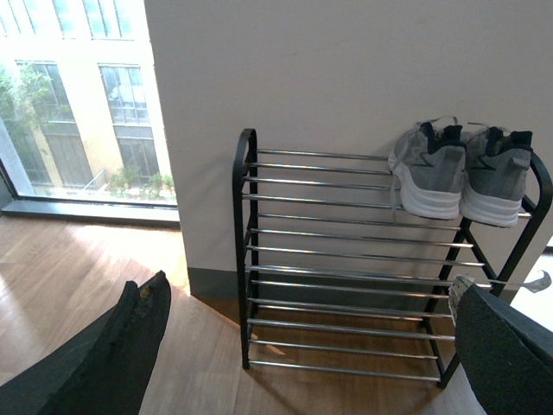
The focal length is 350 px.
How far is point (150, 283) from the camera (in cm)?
8.9
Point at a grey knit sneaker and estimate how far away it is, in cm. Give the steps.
Location: (498, 159)
Endpoints: (493, 224), (498, 129)
Size in the image = √((498 - 493)² + (224 - 129)²) = 95 px
Real size ≈ 13.5 cm
Depth = focal length × real size / size in the image = 350 × 13.5 / 95 = 49.7 cm
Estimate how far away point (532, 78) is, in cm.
58.7
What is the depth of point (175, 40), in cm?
59.9
